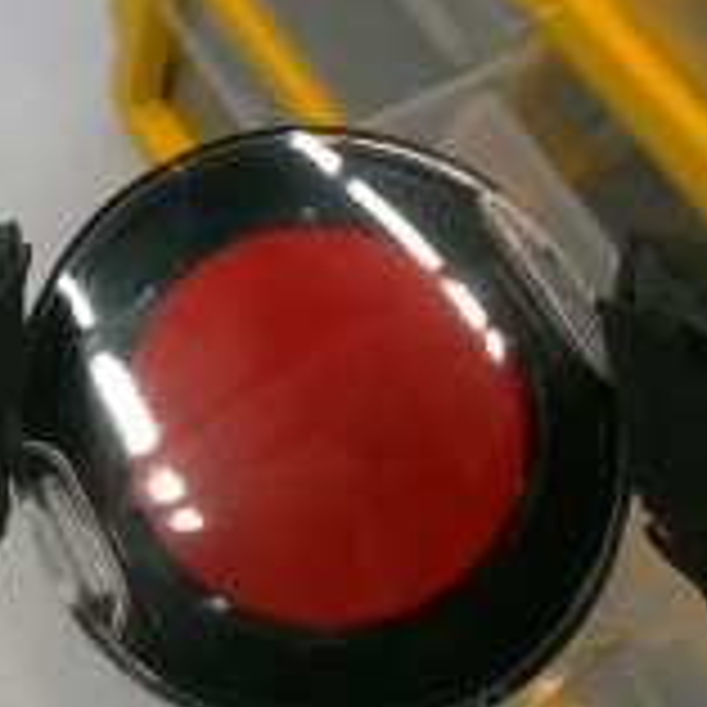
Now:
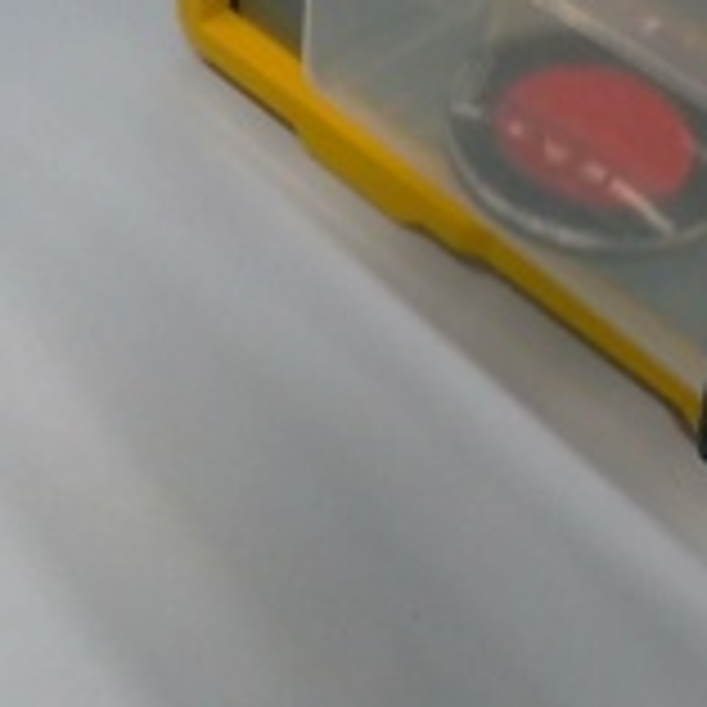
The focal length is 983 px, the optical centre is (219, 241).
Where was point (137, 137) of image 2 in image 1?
[44, 204]
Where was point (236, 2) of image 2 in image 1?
[167, 92]
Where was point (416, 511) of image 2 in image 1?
hidden
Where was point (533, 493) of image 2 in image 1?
hidden
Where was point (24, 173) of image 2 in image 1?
out of view
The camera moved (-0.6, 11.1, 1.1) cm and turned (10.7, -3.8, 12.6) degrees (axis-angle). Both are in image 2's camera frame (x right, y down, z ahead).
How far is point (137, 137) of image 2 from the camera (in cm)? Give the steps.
Match in image 1: (44, 204)
Lens distortion: small
With the camera's turn undone = (44, 204) rotated by (-10.7, 3.8, -12.6) degrees = (125, 419)
Shift in y = 419 − 137 = 282 px
Pixels from centre = 419 − 241 = 178 px
Depth = (focal length × move down − pixels from centre × move ahead) / shift = (983 × 11.1 − 178 × 1.1) / 282 = (10911.3 − 195.8) / 282 = 10715.5 / 282 = 38.0 cm
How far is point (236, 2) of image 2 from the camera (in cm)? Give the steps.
Match in image 1: (167, 92)
Lens distortion: small
With the camera's turn undone = (167, 92) rotated by (-10.7, 3.8, -12.6) degrees = (221, 283)
Shift in y = 283 − 2 = 281 px
Pixels from centre = 283 − 241 = 42 px
Depth = (focal length × move down − pixels from centre × move ahead) / shift = (983 × 11.1 − 42 × 1.1) / 281 = (10911.3 − 46.2) / 281 = 10865.1 / 281 = 38.7 cm
